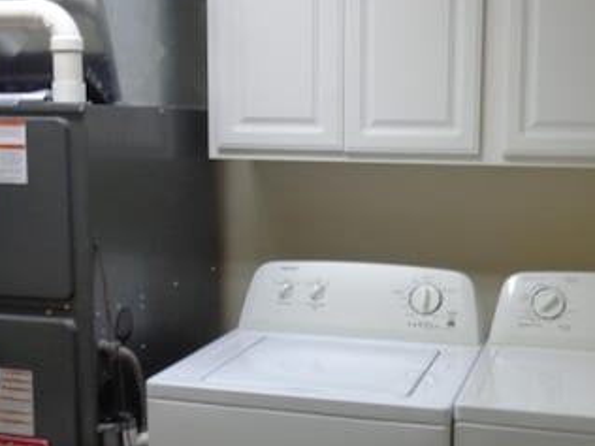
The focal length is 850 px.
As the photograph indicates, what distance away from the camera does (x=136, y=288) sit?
213cm

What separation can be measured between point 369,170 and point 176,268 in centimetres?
62

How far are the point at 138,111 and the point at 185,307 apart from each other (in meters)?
0.59

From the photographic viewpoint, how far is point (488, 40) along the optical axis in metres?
2.01

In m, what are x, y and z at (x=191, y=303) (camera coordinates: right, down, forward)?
(-0.30, 0.23, 2.42)

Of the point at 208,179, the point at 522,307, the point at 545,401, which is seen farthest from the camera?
the point at 208,179

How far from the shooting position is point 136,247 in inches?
83.2

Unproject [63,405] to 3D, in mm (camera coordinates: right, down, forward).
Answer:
(-525, 413, 1957)

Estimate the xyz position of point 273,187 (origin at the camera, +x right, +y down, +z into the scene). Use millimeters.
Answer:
(-67, -106, 2553)

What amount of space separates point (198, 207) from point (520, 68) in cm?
98

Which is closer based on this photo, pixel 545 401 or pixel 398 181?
pixel 545 401

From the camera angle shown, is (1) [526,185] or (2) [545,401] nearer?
(2) [545,401]

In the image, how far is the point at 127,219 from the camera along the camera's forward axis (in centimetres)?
206

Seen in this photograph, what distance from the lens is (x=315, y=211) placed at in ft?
8.29

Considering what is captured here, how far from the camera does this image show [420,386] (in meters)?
1.81

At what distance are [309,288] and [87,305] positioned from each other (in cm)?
60

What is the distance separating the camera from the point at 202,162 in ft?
8.03

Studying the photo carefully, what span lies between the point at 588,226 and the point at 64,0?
1.46 m

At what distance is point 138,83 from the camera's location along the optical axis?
2.18m

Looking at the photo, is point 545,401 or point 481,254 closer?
point 545,401

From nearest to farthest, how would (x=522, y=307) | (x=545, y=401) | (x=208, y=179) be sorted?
(x=545, y=401) → (x=522, y=307) → (x=208, y=179)

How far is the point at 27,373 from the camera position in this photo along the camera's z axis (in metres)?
1.98

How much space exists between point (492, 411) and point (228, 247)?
118cm
